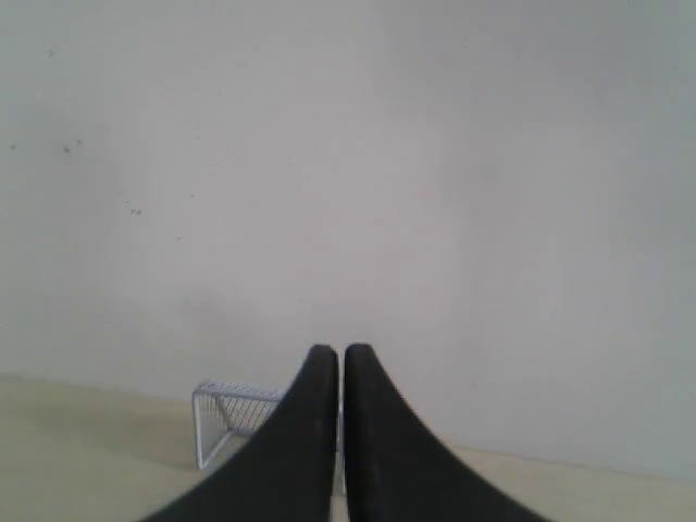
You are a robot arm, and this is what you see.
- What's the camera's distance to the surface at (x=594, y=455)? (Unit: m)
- 0.731 m
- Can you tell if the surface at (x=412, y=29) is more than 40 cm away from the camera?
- Yes
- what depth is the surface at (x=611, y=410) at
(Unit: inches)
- 27.9 in
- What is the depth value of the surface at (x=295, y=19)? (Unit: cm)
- 69.0 cm
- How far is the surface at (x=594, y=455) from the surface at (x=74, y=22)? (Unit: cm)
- 94.1 cm
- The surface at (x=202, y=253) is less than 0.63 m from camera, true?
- No
